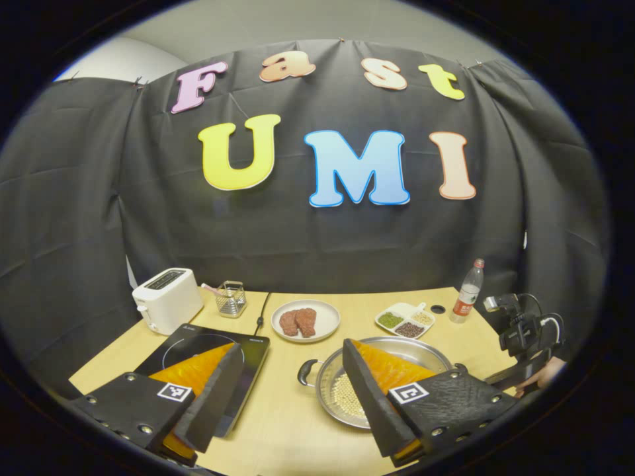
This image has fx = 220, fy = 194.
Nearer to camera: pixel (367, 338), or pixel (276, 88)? pixel (367, 338)
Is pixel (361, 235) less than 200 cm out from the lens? yes
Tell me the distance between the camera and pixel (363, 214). 79.0 cm
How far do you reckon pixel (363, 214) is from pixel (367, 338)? 50.5 cm
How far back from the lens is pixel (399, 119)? 68.0 cm
